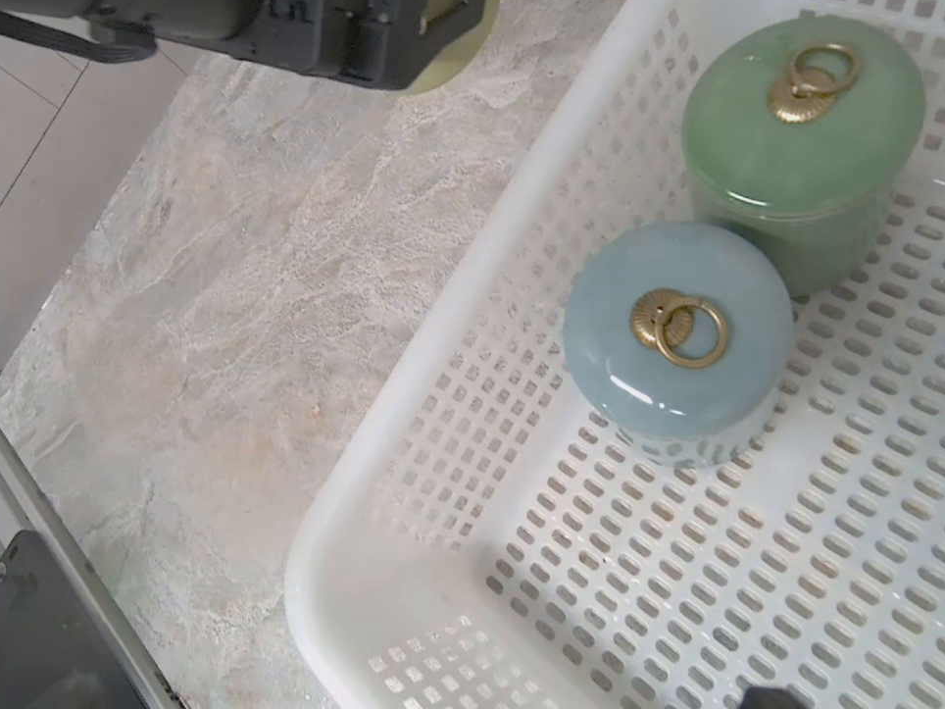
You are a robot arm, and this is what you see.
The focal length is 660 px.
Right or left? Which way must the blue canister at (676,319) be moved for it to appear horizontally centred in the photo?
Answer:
Left
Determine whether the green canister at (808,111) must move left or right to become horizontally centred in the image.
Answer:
Left
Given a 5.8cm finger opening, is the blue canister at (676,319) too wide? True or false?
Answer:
True
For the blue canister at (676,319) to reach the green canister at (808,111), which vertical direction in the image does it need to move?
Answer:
Up
